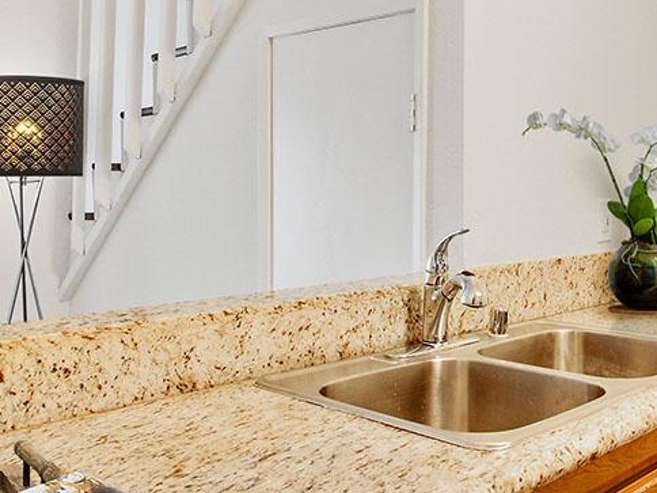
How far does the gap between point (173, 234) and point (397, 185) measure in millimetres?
1228

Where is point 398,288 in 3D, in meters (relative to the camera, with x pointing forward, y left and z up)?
(1.77, -0.16, -0.09)

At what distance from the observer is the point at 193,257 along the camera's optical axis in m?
3.03

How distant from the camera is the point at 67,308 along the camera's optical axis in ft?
12.7

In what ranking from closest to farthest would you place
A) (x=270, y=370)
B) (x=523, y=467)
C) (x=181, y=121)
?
(x=523, y=467)
(x=270, y=370)
(x=181, y=121)

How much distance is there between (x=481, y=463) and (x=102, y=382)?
2.08 feet

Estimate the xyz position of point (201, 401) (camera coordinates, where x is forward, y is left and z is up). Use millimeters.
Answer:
(1425, 193, -249)

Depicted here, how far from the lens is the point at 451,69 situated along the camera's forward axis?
6.32 feet

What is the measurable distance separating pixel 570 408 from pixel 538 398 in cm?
8

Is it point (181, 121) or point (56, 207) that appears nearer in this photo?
point (181, 121)

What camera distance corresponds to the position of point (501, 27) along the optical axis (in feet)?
6.44

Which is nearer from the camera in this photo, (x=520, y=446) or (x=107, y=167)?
(x=520, y=446)

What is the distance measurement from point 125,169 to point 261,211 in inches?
39.9

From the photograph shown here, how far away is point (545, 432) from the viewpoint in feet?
3.77

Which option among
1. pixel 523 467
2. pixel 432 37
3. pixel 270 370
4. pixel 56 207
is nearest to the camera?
pixel 523 467

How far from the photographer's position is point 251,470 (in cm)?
109

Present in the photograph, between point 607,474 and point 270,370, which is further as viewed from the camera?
point 270,370

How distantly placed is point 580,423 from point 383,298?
635 millimetres

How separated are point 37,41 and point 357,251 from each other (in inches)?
86.9

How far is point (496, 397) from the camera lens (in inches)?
65.1

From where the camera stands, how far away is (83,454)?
120 cm

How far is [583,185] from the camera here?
2.23 metres

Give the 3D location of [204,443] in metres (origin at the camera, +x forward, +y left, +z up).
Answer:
(1.21, 0.16, -0.27)
